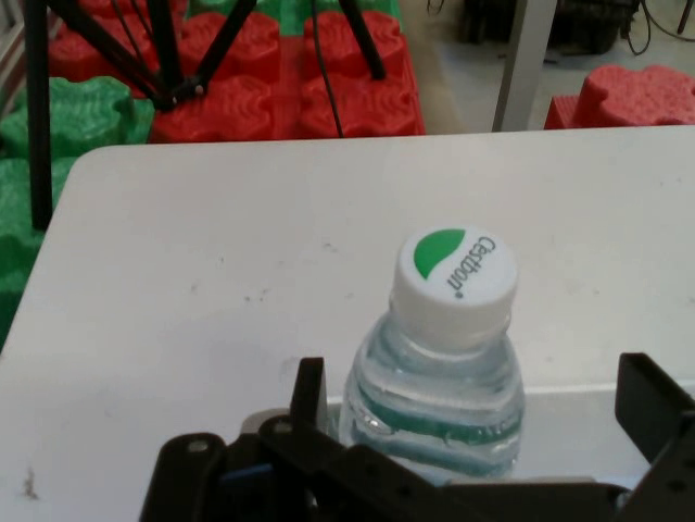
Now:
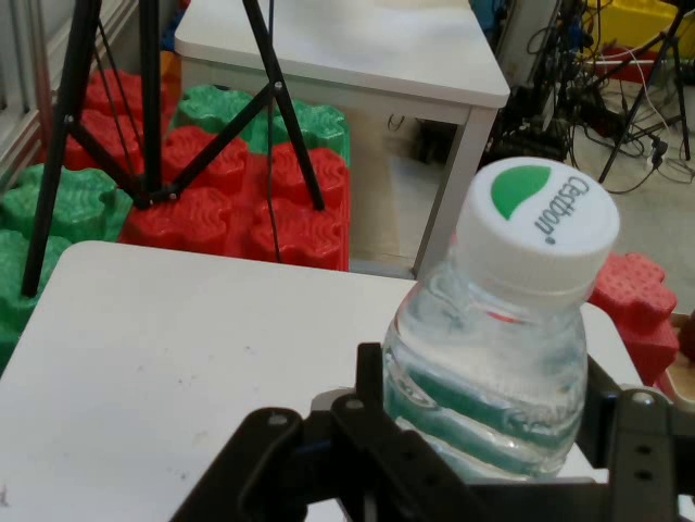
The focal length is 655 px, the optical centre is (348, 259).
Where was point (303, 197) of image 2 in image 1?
[357, 68]
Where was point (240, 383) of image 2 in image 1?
[326, 290]
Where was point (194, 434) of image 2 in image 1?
[279, 364]
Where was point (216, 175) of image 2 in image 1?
[247, 60]
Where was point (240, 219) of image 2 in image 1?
[285, 109]
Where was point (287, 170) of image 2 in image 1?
[331, 41]
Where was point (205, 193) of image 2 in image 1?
[237, 82]
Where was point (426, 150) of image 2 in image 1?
[476, 29]
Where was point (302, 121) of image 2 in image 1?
out of view
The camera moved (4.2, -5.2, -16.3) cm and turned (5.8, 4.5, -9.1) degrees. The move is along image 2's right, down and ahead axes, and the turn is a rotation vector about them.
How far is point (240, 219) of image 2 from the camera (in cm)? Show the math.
In image 1: (285, 109)
Lens distortion: small
With the camera's turn undone = (285, 109) rotated by (-5.8, -4.5, 9.1) degrees = (254, 164)
Parallax in y = 164 - 219 = -55 px
Pixels from centre = 164 - 259 = -95 px
Depth = (focal length * move down - pixels from centre * move ahead) / parallax = (655 * (-5.2) - (-95) * (-16.3)) / (-55) = (-3406 - 1548.5) / (-55) = -4954.5 / (-55) = 90.1 cm
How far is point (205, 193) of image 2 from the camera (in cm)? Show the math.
In image 1: (237, 82)
Lens distortion: small
With the camera's turn undone = (237, 82) rotated by (-5.8, -4.5, 9.1) degrees = (211, 130)
Parallax in y = 130 - 193 = -63 px
Pixels from centre = 130 - 259 = -129 px
Depth = (focal length * move down - pixels from centre * move ahead) / parallax = (655 * (-5.2) - (-129) * (-16.3)) / (-63) = (-3406 - 2102.7) / (-63) = -5508.7 / (-63) = 87.4 cm
